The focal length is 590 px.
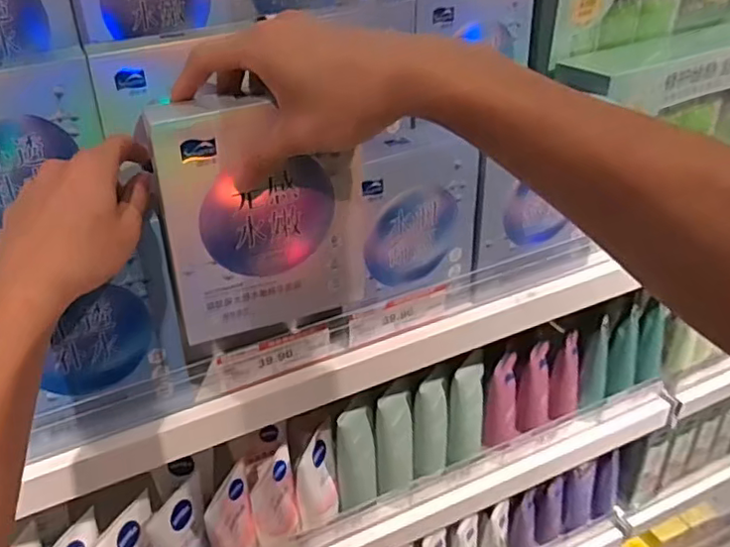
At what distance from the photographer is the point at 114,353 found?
0.425 m

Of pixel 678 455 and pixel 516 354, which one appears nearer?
pixel 516 354

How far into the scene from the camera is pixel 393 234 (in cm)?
51.4

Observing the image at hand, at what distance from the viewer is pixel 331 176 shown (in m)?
0.406

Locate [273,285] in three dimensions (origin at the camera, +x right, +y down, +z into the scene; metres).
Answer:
(-0.070, 0.008, 0.434)

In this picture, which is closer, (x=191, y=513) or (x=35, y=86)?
(x=35, y=86)

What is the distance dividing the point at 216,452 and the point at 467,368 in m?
0.297

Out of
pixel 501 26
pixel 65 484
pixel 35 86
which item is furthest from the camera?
pixel 501 26

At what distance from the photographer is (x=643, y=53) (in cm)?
69.4

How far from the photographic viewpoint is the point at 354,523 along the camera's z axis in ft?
2.307

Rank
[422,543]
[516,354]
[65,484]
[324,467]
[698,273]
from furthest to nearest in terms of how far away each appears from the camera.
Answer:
[422,543], [516,354], [324,467], [65,484], [698,273]

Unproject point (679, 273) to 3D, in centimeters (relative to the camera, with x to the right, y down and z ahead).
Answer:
(13.7, -0.3, 30.1)

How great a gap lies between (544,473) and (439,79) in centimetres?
76.1

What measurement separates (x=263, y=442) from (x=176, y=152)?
0.424 metres

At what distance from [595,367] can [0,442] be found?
72.4cm

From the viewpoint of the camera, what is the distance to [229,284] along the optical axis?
1.363ft

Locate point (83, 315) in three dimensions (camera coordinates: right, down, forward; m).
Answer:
(-0.202, 0.031, 0.396)

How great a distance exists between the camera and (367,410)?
0.660m

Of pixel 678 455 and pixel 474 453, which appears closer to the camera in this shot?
pixel 474 453

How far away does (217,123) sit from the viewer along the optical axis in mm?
351

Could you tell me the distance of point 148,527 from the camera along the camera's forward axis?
57.8 centimetres

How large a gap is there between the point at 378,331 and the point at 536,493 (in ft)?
1.746

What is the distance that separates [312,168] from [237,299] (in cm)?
11.1
